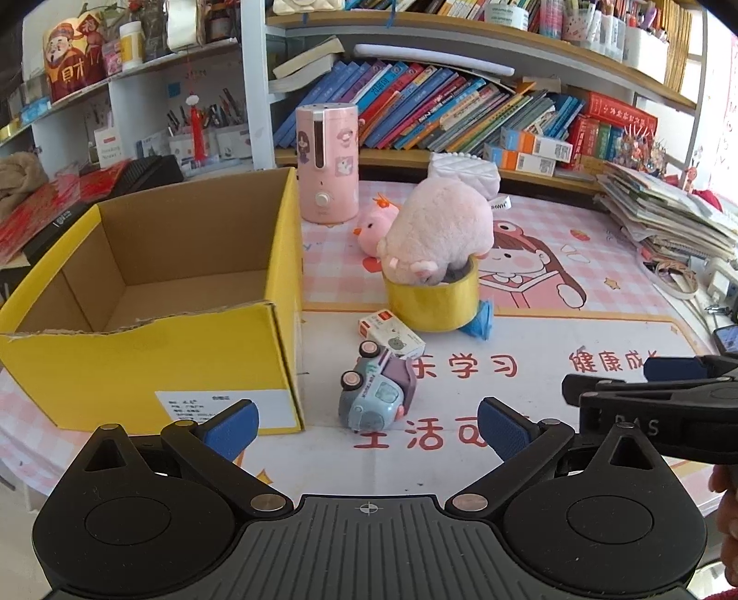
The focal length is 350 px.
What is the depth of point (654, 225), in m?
0.41
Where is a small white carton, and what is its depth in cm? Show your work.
Location: (392, 334)
Edge pixels: (364, 318), (424, 349)
Apparent span = √((424 - 364)² + (349 - 318)²) = 68 px
Physical span ≈ 5.9 cm
Depth = focal length × physical span / apparent span = 350 × 5.9 / 68 = 30.4 cm
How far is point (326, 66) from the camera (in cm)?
50.1
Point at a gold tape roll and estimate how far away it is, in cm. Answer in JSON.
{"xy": [431, 302], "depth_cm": 27.6}
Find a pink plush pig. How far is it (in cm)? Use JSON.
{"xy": [437, 235], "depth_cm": 25.5}
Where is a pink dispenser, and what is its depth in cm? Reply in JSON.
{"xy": [328, 161], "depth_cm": 40.2}
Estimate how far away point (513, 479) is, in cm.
6.6
